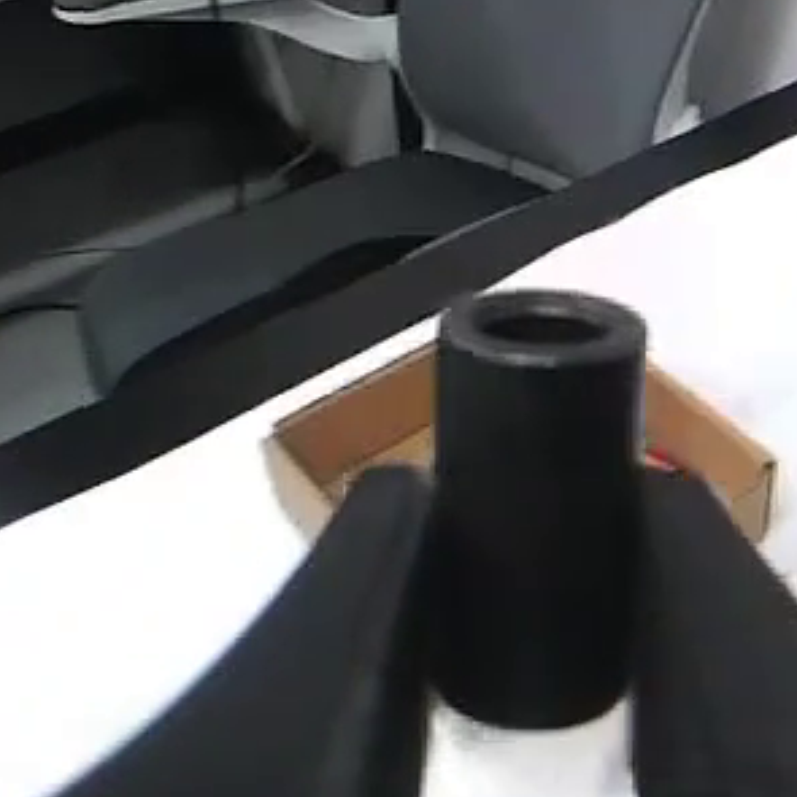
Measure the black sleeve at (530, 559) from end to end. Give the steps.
Real span ≈ 3.7 cm
Edge pixels: (522, 730), (545, 291)
Span in pixels = √((545 − 522)² + (730 − 291)²) = 440 px
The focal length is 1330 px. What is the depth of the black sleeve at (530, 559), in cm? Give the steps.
Distance from the camera = focal length × real span / span in pixels = 1330 × 3.7 / 440 = 11.2 cm
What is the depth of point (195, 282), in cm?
121.8
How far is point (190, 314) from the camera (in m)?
1.179
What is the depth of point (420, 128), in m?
1.618
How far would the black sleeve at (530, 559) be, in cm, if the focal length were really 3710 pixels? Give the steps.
Distance from the camera = focal length × real span / span in pixels = 3710 × 3.7 / 440 = 31.2 cm
